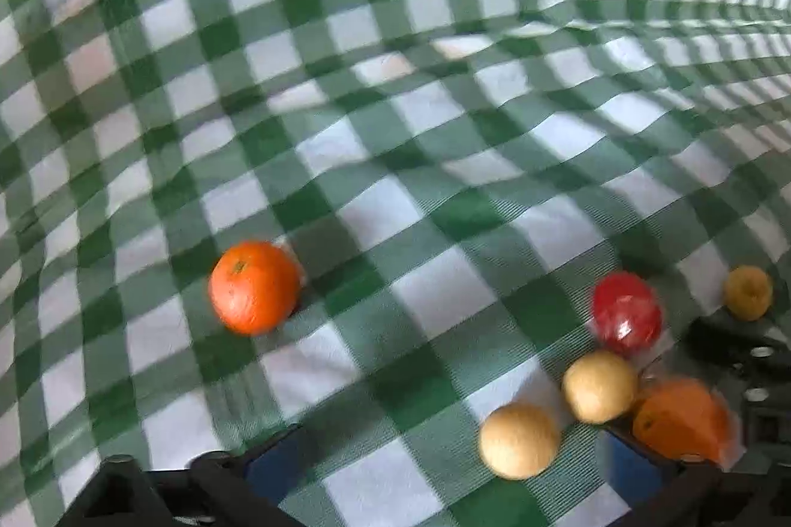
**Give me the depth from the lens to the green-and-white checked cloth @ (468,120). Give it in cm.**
From where the picture was taken, the green-and-white checked cloth @ (468,120) is about 23.1 cm away.

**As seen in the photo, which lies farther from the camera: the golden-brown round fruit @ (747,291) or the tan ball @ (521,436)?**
Out of the golden-brown round fruit @ (747,291) and the tan ball @ (521,436), the one further from the camera is the golden-brown round fruit.

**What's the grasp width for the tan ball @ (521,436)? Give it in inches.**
The physical width of the tan ball @ (521,436) comes out to 1.0 in.

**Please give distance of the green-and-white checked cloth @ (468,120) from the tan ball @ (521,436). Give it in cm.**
The tan ball @ (521,436) lies at a distance from the green-and-white checked cloth @ (468,120) of about 17.6 cm.

